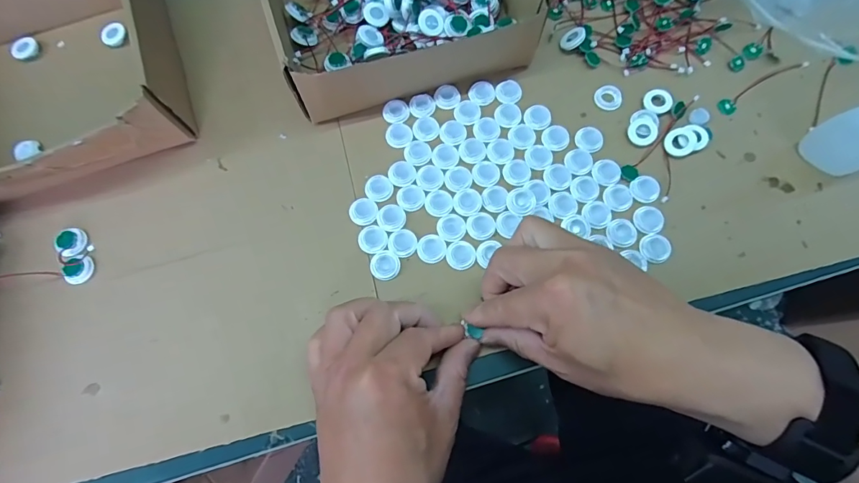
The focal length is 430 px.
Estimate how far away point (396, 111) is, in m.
0.368
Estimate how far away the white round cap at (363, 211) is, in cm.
34.5
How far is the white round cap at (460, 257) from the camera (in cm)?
33.4
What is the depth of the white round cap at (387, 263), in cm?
33.2
